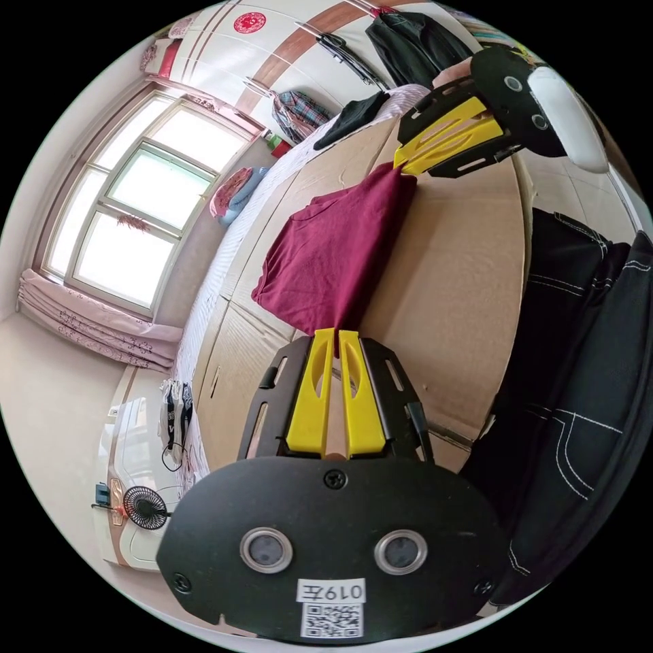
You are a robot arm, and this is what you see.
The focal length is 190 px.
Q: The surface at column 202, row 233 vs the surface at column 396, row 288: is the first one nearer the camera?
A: nope
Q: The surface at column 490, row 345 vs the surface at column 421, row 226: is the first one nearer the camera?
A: yep
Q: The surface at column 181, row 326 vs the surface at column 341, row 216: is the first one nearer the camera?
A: nope
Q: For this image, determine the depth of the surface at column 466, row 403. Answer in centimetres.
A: That's 14.7 cm.
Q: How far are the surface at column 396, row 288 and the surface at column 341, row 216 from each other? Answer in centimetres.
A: ~17.9 cm
